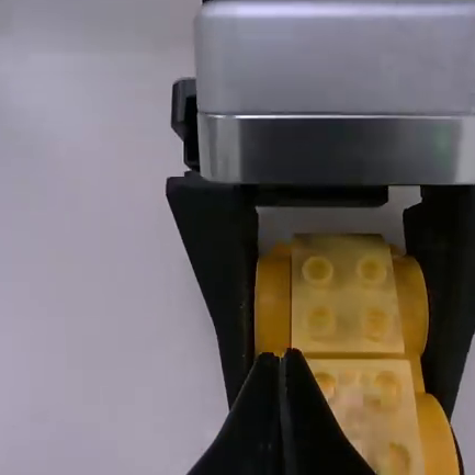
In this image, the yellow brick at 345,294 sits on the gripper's right.
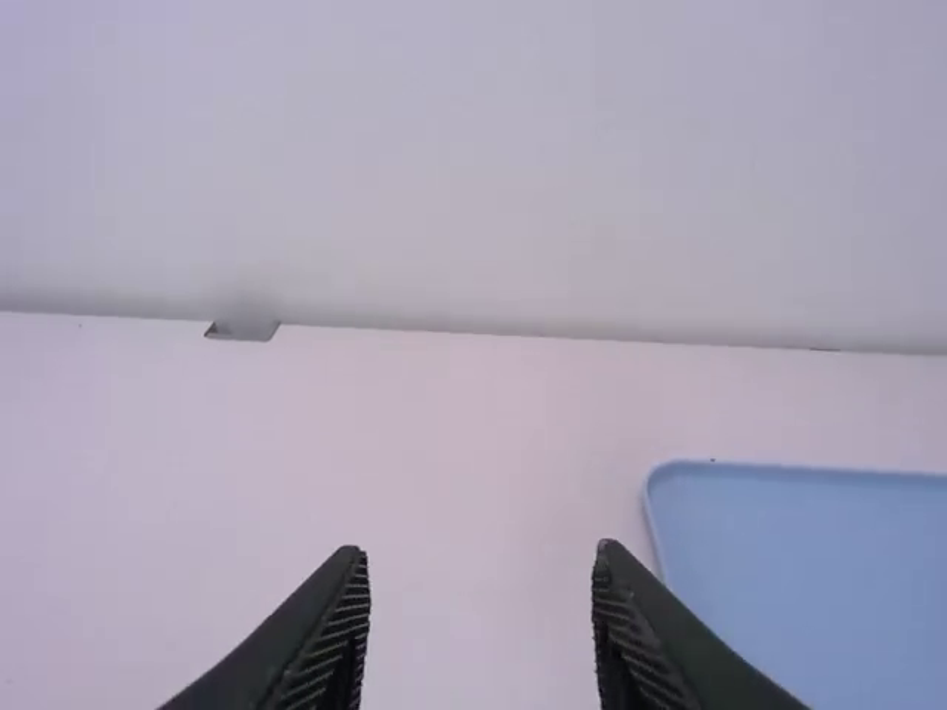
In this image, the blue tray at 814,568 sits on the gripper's right.
